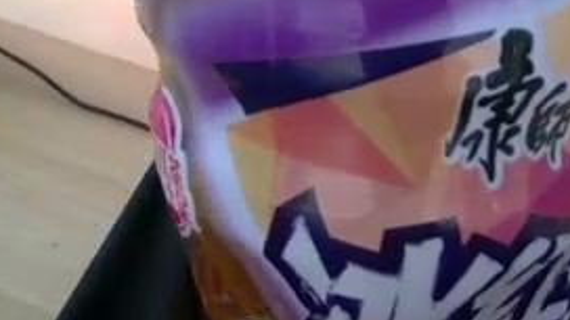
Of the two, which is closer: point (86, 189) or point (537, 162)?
point (537, 162)

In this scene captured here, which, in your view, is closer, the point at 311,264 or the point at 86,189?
the point at 311,264

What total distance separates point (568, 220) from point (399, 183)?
0.021 metres

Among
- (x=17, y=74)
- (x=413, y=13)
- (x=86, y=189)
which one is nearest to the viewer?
(x=413, y=13)

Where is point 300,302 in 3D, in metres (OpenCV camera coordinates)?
(0.002, 0.016, 0.074)

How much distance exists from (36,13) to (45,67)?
129mm

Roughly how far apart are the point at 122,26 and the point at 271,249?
635 mm

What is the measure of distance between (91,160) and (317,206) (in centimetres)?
42.0

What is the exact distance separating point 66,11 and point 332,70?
2.252 ft

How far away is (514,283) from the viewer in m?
0.074

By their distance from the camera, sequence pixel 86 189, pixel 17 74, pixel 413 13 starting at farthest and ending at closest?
pixel 17 74 → pixel 86 189 → pixel 413 13

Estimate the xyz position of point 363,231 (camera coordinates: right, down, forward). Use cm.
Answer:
(0.8, 0.7, 6.8)

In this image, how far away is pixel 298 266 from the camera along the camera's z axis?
0.072m

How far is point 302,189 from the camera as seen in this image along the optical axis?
0.221ft

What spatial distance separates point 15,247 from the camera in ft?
1.242

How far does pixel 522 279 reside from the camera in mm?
75

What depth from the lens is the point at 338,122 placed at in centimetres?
6.3

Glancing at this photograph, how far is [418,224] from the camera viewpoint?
68 millimetres

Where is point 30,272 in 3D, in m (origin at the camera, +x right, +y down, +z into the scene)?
(-0.135, 0.060, 0.363)

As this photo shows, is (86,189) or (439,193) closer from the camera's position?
(439,193)

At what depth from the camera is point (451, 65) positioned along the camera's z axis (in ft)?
0.198

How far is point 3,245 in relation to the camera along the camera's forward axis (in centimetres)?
37.7

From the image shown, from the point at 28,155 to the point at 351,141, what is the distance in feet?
1.414
